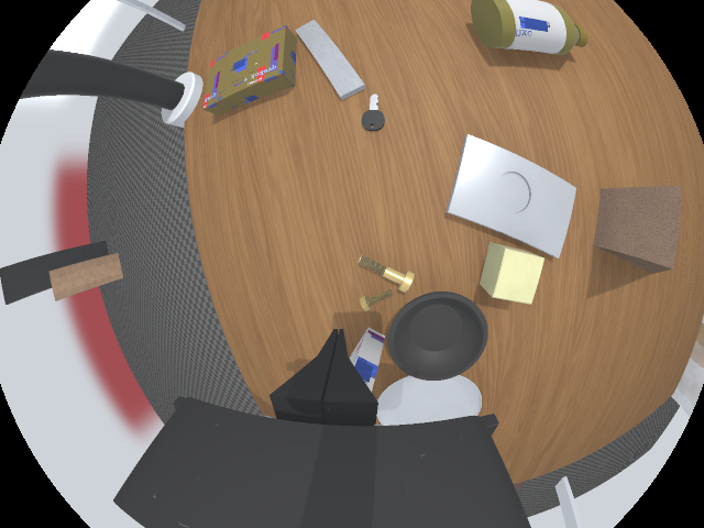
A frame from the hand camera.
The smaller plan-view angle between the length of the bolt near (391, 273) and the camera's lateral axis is 23 degrees.
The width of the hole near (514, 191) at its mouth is 0.037 meters.
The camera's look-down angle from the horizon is 71 degrees.
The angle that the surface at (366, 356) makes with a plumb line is 0 degrees.
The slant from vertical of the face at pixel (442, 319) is 90 degrees.
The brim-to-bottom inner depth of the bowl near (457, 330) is 0.025 meters.
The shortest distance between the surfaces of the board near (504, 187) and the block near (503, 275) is 0.006 meters.
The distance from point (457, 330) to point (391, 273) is 0.091 meters.
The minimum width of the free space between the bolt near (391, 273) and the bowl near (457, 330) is 0.009 meters.
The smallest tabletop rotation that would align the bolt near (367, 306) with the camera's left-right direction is 29 degrees.
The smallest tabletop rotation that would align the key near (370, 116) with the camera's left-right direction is 85 degrees.
